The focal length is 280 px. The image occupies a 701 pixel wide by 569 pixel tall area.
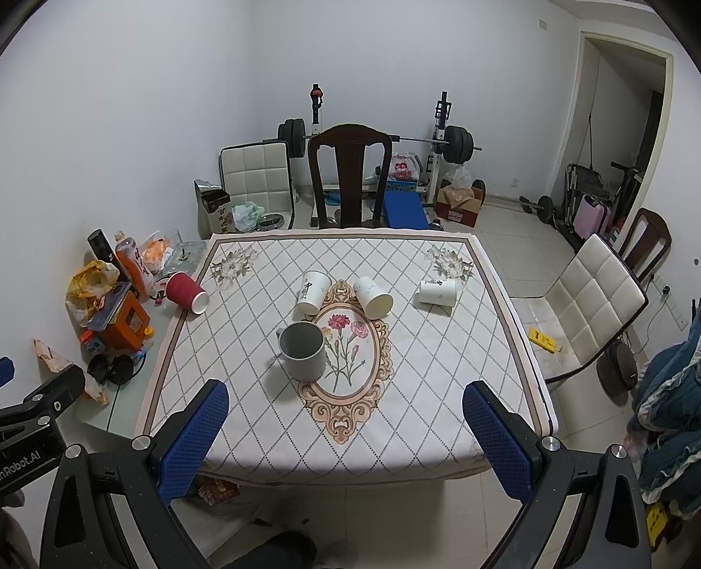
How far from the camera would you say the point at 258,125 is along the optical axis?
203.1 centimetres

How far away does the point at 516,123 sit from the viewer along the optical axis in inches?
81.45

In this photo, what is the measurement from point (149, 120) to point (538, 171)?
332.9 centimetres

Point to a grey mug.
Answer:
[304, 350]

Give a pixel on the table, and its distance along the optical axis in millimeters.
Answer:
(438,421), 477 millimeters

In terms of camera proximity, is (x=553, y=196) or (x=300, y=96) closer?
(x=300, y=96)

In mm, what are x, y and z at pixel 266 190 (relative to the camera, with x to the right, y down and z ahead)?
(-479, -542, 1512)

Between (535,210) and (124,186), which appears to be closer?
(124,186)

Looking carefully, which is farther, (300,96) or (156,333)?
(300,96)

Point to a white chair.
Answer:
(589, 302)

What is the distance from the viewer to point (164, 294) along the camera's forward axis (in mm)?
707

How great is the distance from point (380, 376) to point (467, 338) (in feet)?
0.761

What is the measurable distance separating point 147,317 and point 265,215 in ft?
3.363

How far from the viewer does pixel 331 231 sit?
0.907 meters

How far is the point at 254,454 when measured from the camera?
42.3cm

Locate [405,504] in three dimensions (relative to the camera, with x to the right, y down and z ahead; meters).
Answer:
(0.227, 0.869, 0.856)

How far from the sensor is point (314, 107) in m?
1.841

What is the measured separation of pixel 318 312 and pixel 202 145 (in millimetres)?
1166

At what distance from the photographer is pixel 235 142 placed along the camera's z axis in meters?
1.597

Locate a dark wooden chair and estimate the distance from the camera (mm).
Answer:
[349, 174], 1377 mm

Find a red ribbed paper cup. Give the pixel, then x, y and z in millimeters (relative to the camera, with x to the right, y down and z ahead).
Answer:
(187, 293), at (-405, 17, 619)

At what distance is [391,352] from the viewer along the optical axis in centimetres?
59.1
